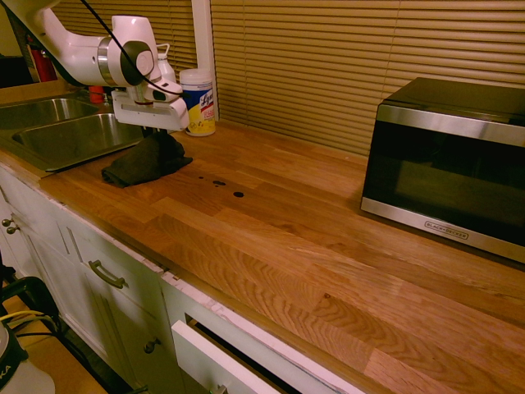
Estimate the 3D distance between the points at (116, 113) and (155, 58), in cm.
19.4
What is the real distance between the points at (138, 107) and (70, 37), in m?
0.204
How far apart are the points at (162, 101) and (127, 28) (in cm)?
15.9
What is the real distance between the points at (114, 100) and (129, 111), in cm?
4.4
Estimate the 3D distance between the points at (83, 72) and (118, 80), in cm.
6.9
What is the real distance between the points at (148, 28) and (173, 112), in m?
0.180
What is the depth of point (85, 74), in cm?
64.2
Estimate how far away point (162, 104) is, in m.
0.760
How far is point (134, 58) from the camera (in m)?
0.630
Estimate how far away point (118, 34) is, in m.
0.635
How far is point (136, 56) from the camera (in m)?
0.632
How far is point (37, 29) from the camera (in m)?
0.549
